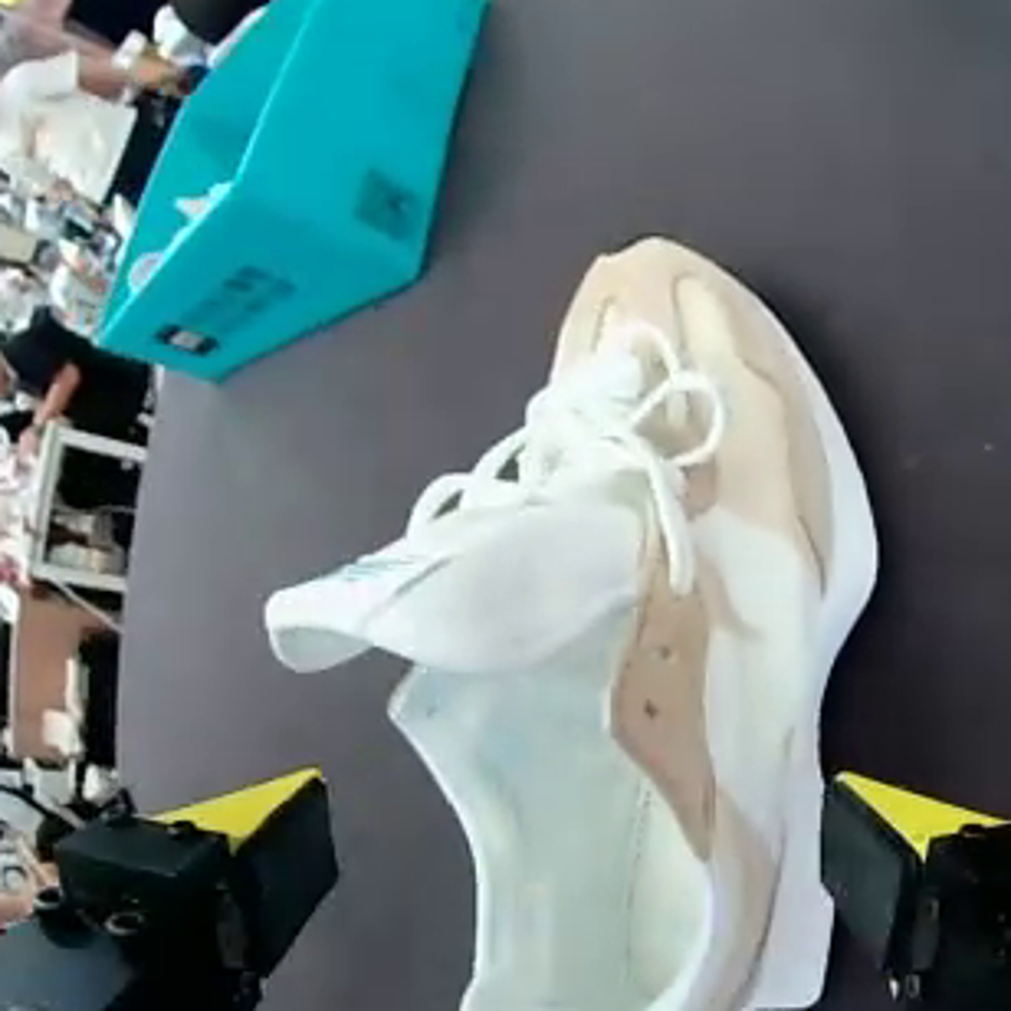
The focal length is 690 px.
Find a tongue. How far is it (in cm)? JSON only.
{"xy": [490, 589], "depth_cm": 13.4}
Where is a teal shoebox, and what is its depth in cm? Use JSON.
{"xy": [287, 205], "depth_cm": 33.7}
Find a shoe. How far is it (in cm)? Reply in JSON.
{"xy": [622, 605], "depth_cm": 15.5}
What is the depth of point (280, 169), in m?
0.33
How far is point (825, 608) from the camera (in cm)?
19.6
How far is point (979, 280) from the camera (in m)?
0.21
